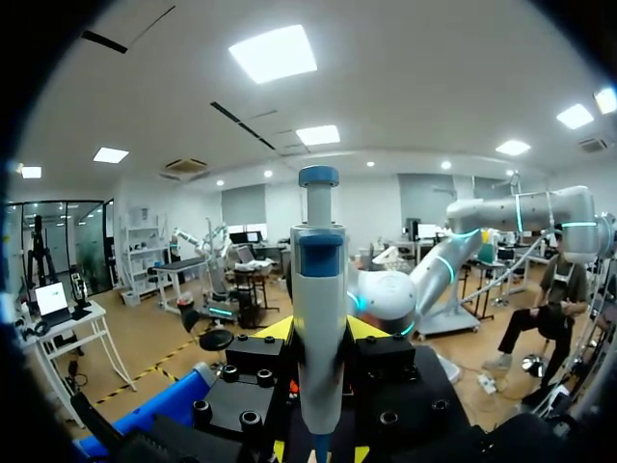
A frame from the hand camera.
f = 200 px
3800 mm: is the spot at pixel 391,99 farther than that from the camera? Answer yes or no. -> no
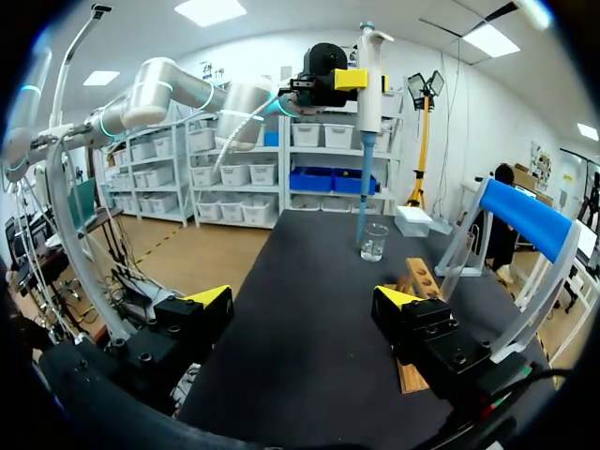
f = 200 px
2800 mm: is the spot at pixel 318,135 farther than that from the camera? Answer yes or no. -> no
